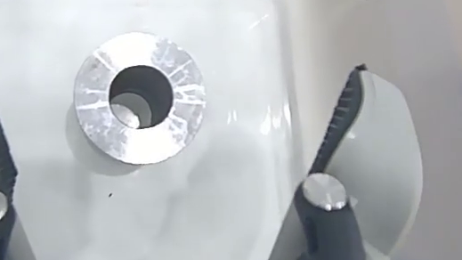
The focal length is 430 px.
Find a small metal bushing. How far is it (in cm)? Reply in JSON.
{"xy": [137, 85], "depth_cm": 13.4}
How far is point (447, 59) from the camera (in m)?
0.106
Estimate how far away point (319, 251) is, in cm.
7.6
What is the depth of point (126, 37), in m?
0.126
